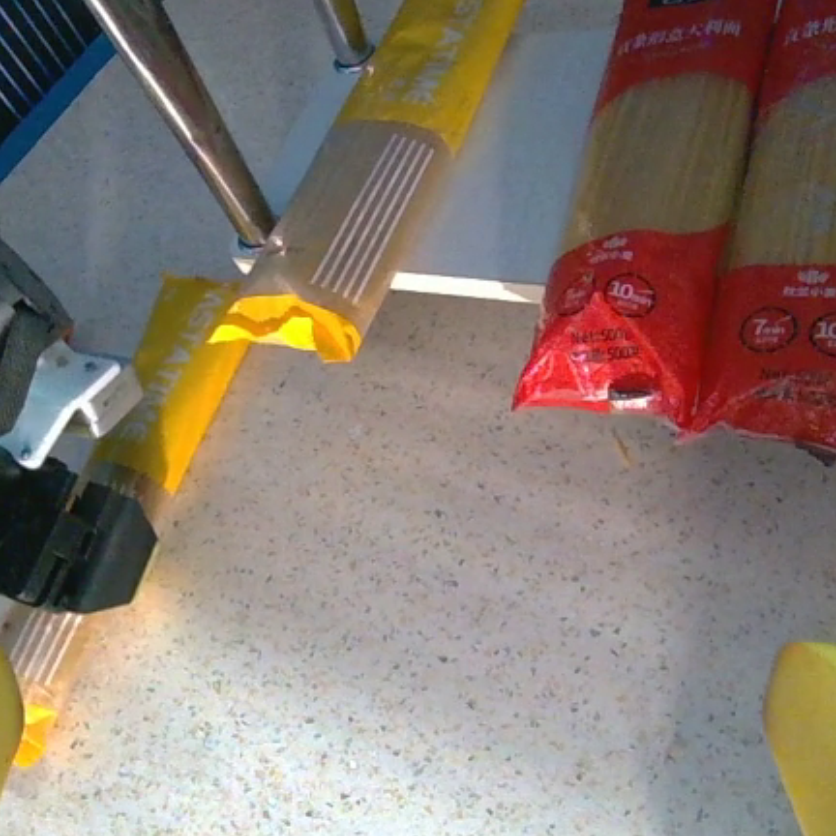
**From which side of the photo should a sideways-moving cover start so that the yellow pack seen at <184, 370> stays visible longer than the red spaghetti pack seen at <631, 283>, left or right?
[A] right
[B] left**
A

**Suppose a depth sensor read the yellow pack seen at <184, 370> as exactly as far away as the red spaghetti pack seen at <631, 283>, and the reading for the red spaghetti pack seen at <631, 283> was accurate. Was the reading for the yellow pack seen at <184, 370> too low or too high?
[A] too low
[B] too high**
A

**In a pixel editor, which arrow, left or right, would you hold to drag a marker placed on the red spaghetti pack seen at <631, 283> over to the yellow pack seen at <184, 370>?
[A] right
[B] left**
B

